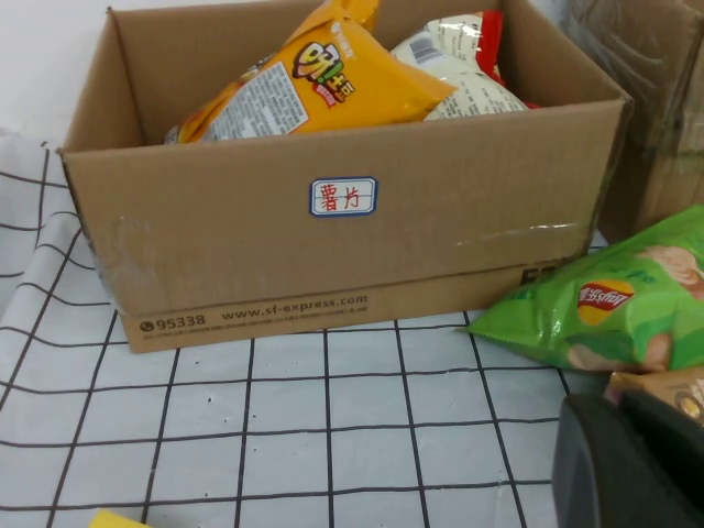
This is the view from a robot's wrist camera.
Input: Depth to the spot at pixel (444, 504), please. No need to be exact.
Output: Roughly 36 cm.
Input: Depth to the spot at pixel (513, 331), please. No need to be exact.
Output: Roughly 41 cm.
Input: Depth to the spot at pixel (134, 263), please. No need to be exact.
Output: Roughly 39 cm.
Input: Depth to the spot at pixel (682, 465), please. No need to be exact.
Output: Roughly 9 cm.
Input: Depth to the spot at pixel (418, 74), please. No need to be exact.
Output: Roughly 41 cm.
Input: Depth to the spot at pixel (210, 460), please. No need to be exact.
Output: Roughly 38 cm.
